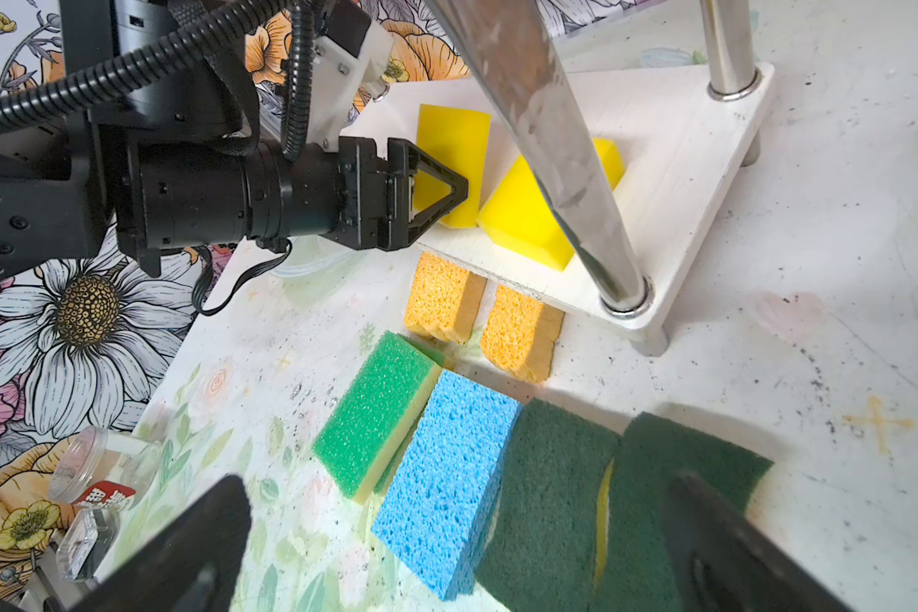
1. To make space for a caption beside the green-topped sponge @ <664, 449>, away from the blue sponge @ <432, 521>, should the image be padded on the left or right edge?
Right
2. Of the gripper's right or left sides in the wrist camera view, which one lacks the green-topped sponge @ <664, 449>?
Left
